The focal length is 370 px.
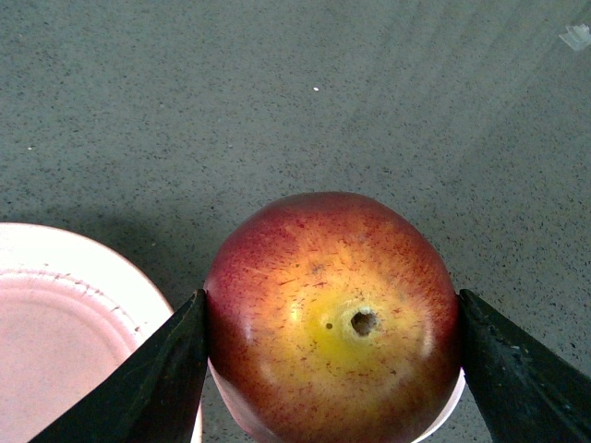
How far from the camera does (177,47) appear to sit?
34.4cm

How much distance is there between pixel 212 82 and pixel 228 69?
0.024 m

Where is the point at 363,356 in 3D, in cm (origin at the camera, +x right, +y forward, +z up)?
(1.5, 8.3, -2.9)

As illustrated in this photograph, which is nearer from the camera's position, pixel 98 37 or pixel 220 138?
pixel 220 138

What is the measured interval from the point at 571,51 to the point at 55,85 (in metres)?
0.589

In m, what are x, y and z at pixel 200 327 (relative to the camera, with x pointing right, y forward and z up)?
(-0.021, 0.082, -0.022)

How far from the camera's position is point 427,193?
305mm

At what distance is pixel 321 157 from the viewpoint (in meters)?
0.306

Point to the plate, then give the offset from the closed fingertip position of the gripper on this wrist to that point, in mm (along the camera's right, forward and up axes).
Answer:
(55, 323), offset (-142, 101, -32)

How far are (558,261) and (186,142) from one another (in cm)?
31.2

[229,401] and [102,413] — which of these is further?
[229,401]

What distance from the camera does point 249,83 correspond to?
336 millimetres

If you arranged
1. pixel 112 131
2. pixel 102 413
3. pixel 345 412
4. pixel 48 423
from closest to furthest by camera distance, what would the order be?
1. pixel 102 413
2. pixel 345 412
3. pixel 48 423
4. pixel 112 131

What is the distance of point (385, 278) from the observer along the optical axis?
8.8cm

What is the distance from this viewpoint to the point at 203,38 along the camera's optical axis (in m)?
0.357

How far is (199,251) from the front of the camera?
243mm

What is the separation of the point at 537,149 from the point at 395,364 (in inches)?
14.44

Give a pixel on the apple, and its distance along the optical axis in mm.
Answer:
(332,315), 84 mm

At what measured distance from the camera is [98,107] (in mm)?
290
